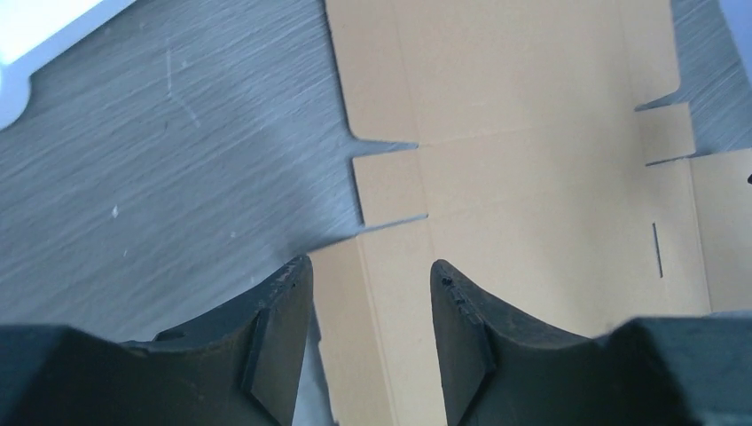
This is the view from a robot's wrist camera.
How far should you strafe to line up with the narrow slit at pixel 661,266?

right 308 mm

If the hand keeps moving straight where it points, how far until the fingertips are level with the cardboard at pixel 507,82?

231 mm

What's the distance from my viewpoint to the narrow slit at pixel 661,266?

404 mm

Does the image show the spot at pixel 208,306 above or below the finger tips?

below

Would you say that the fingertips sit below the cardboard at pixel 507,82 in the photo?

yes

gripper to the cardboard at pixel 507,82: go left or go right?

right

